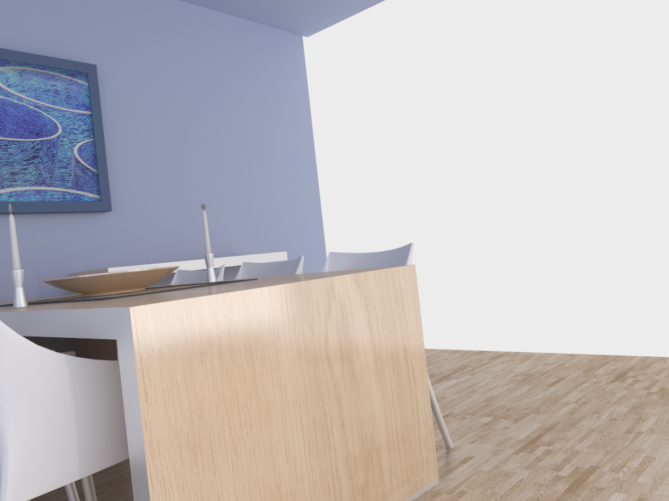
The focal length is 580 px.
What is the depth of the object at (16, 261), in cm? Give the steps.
Opposite edges: (11, 204), (17, 307)
Actual size ≈ 34.2 cm
Apparent size = √((17 - 11)² + (307 - 204)²) = 103 px
Depth = focal length × actual size / apparent size = 580 × 34.2 / 103 = 192.6 cm
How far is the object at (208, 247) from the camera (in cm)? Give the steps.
Opposite edges: (203, 203), (212, 282)
Actual size ≈ 34.2 cm
Apparent size = √((212 - 203)² + (282 - 203)²) = 80 px
Depth = focal length × actual size / apparent size = 580 × 34.2 / 80 = 247.9 cm
